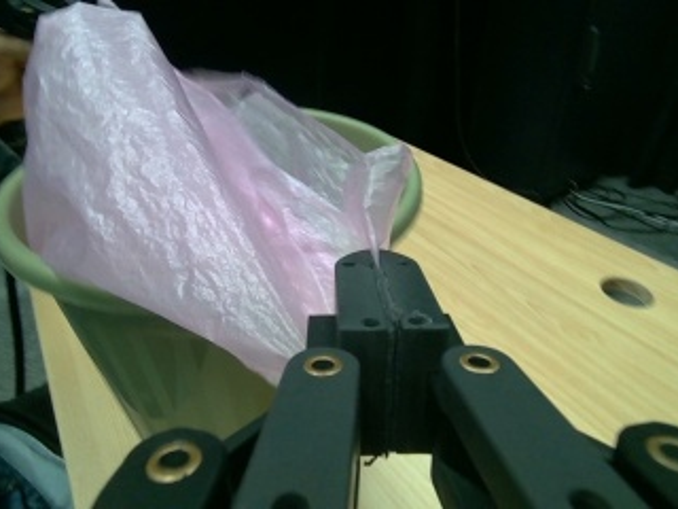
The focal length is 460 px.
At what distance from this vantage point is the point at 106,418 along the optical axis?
1.142 feet

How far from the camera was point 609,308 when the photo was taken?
1.503ft

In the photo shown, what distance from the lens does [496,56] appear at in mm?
1570

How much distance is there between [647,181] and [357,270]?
2473mm

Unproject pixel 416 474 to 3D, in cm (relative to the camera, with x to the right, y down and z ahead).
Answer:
(5.3, 15.0, 31.4)

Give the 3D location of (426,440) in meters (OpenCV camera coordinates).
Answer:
(0.016, 0.033, 0.082)

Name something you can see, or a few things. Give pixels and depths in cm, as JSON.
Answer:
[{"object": "bag", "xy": [172, 213], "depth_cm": 15.2}]

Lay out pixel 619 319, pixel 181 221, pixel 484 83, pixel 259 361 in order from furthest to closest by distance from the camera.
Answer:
pixel 484 83
pixel 619 319
pixel 181 221
pixel 259 361

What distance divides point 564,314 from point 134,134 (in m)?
0.42

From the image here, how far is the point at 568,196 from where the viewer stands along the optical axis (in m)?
1.98

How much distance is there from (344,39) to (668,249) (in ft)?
4.66

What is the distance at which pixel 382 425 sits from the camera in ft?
0.27

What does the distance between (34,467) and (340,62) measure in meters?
1.54

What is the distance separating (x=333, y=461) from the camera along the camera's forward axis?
0.05 m

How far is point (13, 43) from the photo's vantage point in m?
0.37

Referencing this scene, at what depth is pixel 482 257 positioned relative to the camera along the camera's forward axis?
1.727ft

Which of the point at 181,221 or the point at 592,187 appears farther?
the point at 592,187

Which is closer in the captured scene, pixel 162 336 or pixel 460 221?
pixel 162 336
